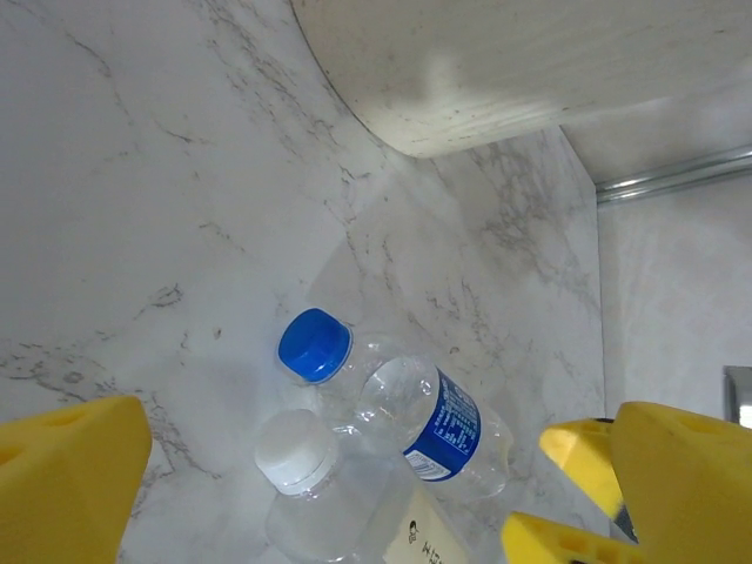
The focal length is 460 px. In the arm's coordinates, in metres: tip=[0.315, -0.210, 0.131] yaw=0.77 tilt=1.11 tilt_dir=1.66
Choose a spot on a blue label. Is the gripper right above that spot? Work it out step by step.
Blue label: at (448, 441)
Spot straight below the gripper: (124, 407)
Gap right in the picture: about 0.132 m
Gap up in the picture: about -0.016 m
Picture right, in the arm's axes = (cos(yaw), sin(yaw)) = (cos(0.77), sin(0.77)) = (0.718, 0.696)
Picture up, in the arm's axes = (-sin(yaw), cos(yaw)) = (-0.696, 0.718)
Move = gap right * picture right + gap up * picture up = 0.132 * (0.718, 0.696) + (-0.016) * (-0.696, 0.718) = (0.106, 0.080) m
Goal = tip + move = (0.315, -0.210) + (0.106, 0.080) = (0.421, -0.130) m
Length of the move = sqrt(0.106^2 + 0.080^2) = 0.133 m
Lined up (within 0.02 m)? 0.133 >= 0.02, so no
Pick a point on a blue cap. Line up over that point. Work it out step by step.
Blue cap: at (314, 343)
Spot straight below the gripper: (124, 407)
Gap right in the picture: about 0.058 m
Gap up in the picture: about 0.027 m
Picture right, in the arm's axes = (cos(yaw), sin(yaw)) = (cos(0.77), sin(0.77)) = (0.718, 0.696)
Picture up, in the arm's axes = (-sin(yaw), cos(yaw)) = (-0.696, 0.718)
Move = gap right * picture right + gap up * picture up = 0.058 * (0.718, 0.696) + 0.027 * (-0.696, 0.718) = (0.023, 0.060) m
Goal = tip + move = (0.315, -0.210) + (0.023, 0.060) = (0.338, -0.150) m
Length of the move = sqrt(0.023^2 + 0.060^2) = 0.064 m
Lined up to begin with (within 0.02 m)? 0.064 >= 0.02, so no
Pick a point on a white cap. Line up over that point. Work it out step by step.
White cap: at (296, 447)
Spot straight below the gripper: (124, 407)
Gap right in the picture: about 0.049 m
Gap up in the picture: about -0.014 m
Picture right, in the arm's axes = (cos(yaw), sin(yaw)) = (cos(0.77), sin(0.77)) = (0.718, 0.696)
Picture up, in the arm's axes = (-sin(yaw), cos(yaw)) = (-0.696, 0.718)
Move = gap right * picture right + gap up * picture up = 0.049 * (0.718, 0.696) + (-0.014) * (-0.696, 0.718) = (0.045, 0.024) m
Goal = tip + move = (0.315, -0.210) + (0.045, 0.024) = (0.360, -0.186) m
Length of the move = sqrt(0.045^2 + 0.024^2) = 0.051 m
Lined up to begin with (within 0.02 m)? 0.051 >= 0.02, so no
